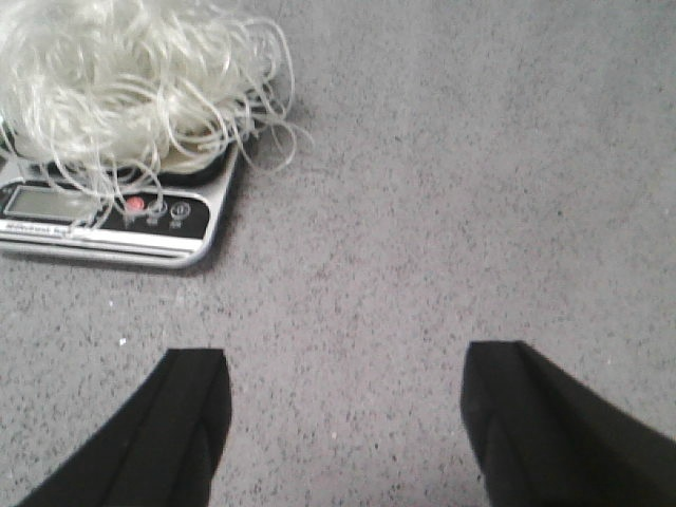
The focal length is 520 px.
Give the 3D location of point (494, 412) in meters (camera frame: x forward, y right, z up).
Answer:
(0.088, 0.027, -0.029)

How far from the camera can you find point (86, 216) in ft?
1.054

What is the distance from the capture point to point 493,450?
0.290 ft

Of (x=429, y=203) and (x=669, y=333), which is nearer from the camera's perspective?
(x=669, y=333)

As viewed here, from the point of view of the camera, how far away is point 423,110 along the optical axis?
0.419 m

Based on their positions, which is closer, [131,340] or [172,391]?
[172,391]

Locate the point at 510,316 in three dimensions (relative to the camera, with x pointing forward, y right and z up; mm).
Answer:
(310, 105, -45)

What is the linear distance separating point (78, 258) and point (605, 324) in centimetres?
31.4

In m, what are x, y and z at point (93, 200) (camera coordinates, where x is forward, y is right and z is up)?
(0.328, -0.151, 0.026)

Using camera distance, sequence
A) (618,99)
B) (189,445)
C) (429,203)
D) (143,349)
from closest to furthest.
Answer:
1. (189,445)
2. (143,349)
3. (429,203)
4. (618,99)

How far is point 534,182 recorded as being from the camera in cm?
37.4

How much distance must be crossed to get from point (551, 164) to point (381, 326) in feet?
0.617

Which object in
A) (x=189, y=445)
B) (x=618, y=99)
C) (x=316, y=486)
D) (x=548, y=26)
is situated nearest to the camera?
(x=189, y=445)

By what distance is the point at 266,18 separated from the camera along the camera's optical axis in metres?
0.492

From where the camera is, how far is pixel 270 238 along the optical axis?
1.116 ft

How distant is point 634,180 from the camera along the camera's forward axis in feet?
1.237

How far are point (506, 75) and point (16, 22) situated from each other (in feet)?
1.181

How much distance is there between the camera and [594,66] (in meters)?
0.456

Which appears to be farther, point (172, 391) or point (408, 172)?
point (408, 172)

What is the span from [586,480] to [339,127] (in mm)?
356

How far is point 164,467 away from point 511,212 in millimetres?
323

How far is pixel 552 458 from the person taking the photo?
0.076 meters

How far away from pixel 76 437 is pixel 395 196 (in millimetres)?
238
